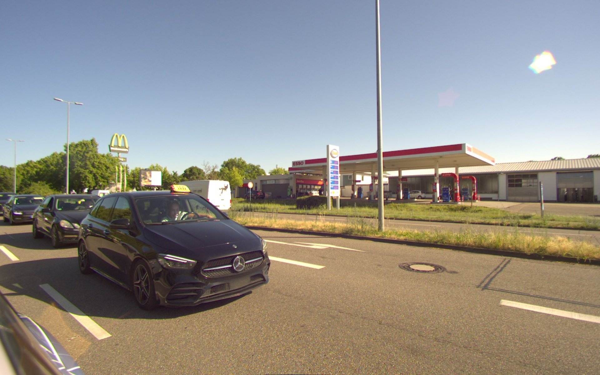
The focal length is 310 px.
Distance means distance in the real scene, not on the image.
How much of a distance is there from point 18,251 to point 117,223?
6.35m

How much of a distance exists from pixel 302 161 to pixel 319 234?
1360 inches

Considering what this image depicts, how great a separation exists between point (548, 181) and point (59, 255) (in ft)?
184

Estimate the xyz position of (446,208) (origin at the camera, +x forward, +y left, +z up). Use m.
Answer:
(28.58, -13.84, -1.96)

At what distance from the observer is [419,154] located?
3368 cm

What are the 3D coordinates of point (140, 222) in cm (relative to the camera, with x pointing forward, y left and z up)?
(434, 215, -48)

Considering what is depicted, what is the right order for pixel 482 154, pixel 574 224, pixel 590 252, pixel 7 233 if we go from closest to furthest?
1. pixel 590 252
2. pixel 7 233
3. pixel 574 224
4. pixel 482 154

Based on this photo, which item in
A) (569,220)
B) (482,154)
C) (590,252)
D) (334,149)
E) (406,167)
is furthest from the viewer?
(406,167)

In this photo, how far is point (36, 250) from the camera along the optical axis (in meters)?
8.40

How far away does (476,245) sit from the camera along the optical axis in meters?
7.61

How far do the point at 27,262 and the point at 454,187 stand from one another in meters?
44.8

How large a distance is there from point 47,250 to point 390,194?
55416 mm

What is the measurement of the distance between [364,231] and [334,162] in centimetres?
2224

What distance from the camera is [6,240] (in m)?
10.5

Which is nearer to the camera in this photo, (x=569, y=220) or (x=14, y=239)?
(x=14, y=239)

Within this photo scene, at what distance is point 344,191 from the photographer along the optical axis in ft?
220

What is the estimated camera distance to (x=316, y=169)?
47073mm

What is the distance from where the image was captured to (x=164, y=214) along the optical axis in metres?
6.15

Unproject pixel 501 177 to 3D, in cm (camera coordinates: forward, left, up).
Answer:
(4846, -3203, 136)

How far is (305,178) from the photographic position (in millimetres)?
57215

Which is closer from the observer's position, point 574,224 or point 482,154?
point 574,224

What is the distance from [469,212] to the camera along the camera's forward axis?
77.9 feet
